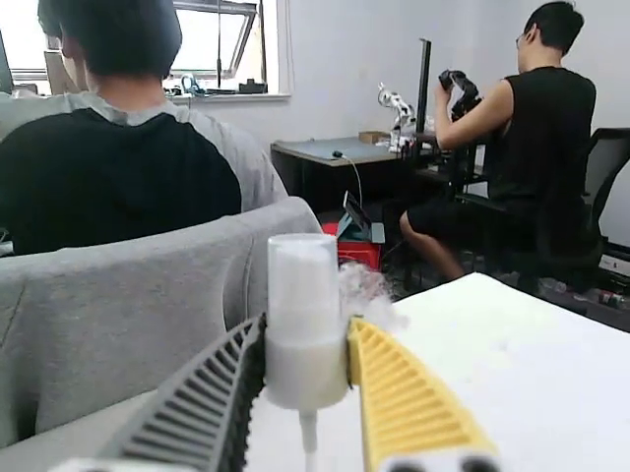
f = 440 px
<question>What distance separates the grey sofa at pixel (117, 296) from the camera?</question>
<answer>About 0.429 m.</answer>
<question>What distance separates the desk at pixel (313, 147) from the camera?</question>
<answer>About 2.269 m.</answer>
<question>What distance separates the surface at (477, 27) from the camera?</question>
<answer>About 2.801 m.</answer>
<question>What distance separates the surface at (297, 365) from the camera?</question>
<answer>About 0.116 m.</answer>
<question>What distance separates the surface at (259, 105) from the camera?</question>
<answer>About 2.267 m.</answer>
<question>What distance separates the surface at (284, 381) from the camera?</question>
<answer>About 0.117 m.</answer>
